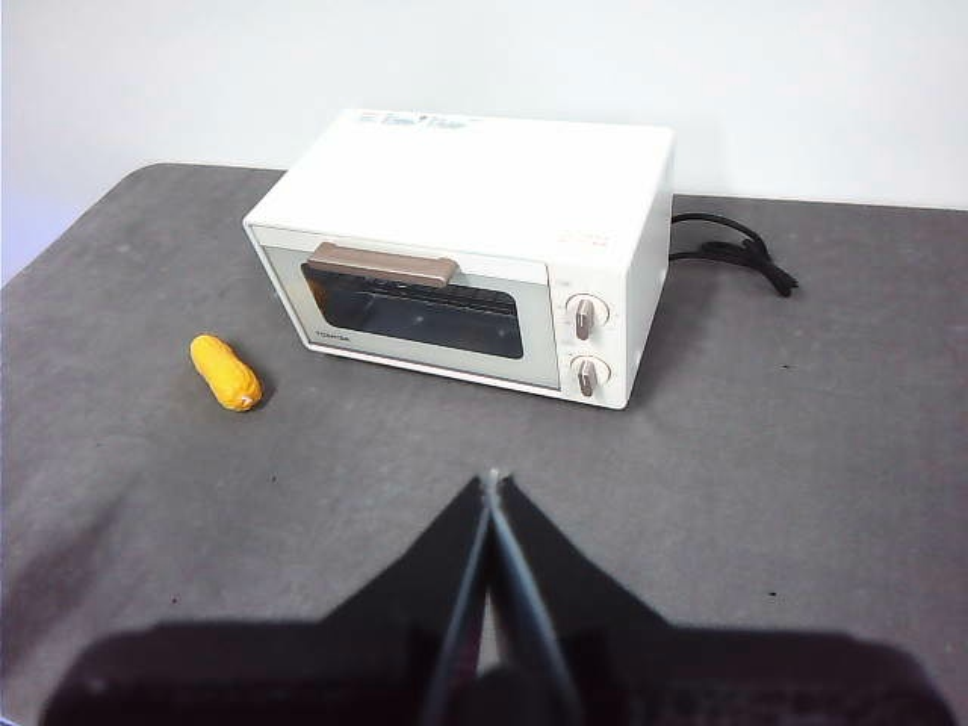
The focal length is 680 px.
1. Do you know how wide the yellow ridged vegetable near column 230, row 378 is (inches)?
1.6 in
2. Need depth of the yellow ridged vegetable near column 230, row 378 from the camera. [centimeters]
71.8 cm
